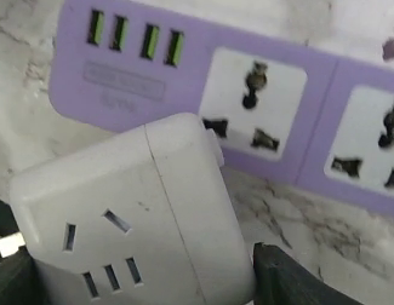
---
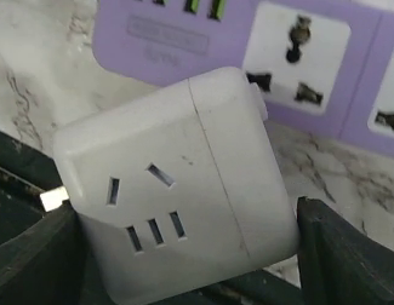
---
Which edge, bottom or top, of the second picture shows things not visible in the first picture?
bottom

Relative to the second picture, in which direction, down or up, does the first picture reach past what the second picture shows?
up

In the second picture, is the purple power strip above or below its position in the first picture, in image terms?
above

